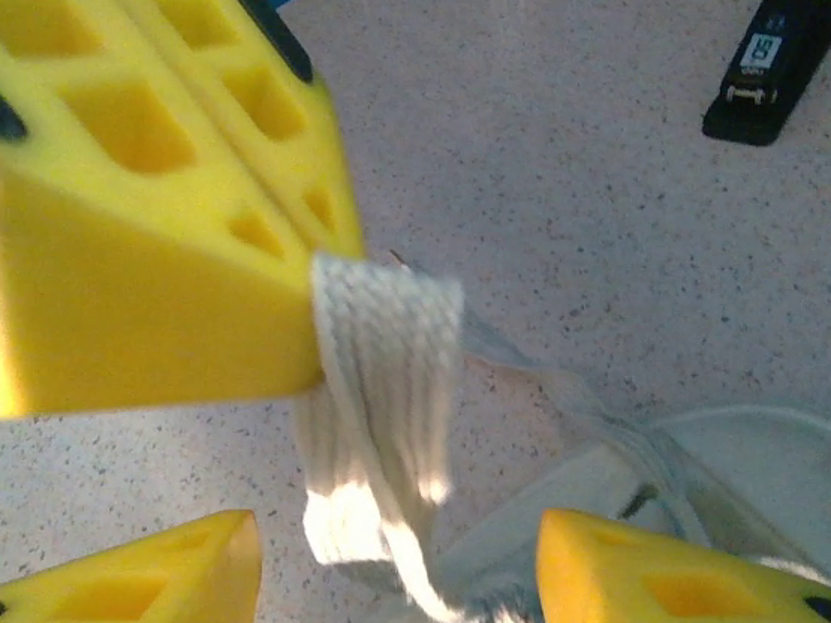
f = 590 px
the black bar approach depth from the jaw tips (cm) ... 24.9
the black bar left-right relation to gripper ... right
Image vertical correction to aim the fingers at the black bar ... up
